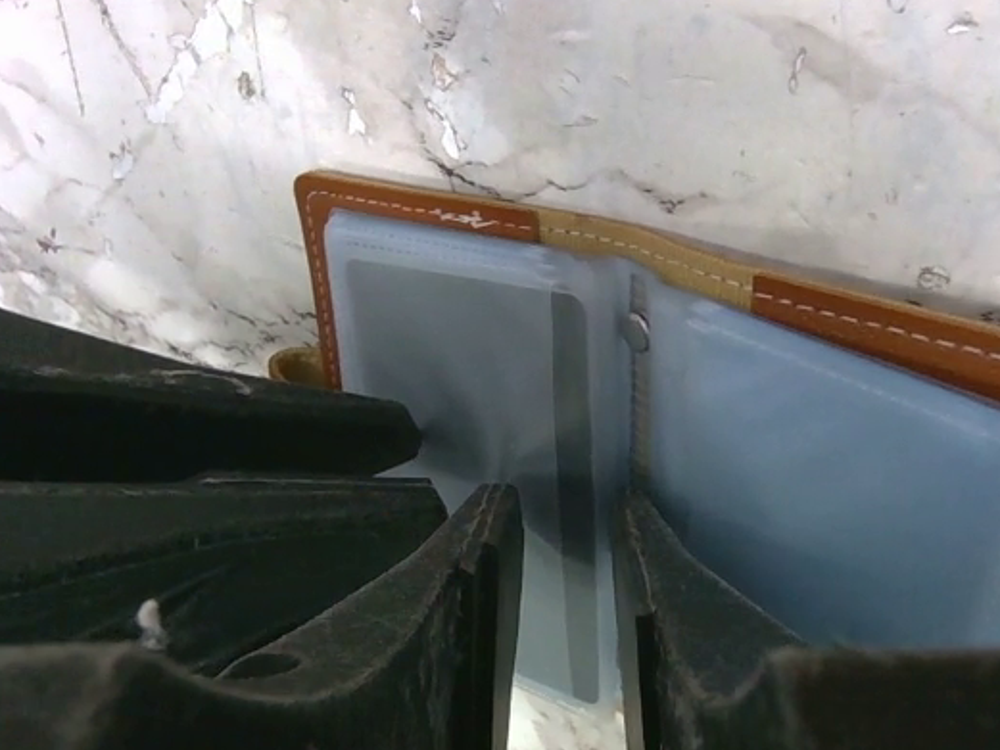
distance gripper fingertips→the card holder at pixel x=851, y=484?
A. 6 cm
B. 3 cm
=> A.
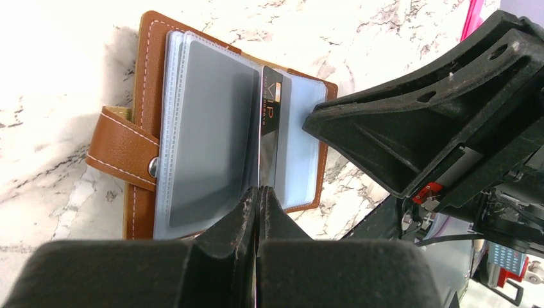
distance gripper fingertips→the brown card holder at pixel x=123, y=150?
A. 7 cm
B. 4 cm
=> A.
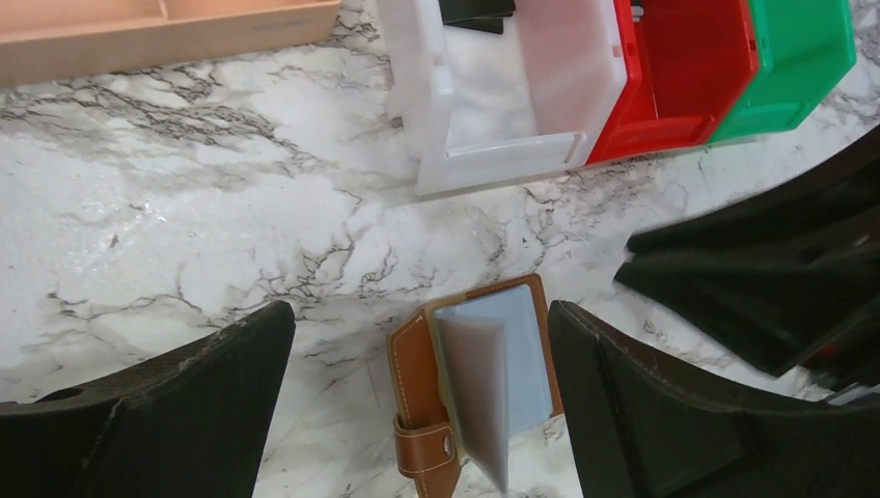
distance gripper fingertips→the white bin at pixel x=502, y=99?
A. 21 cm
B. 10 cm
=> A.
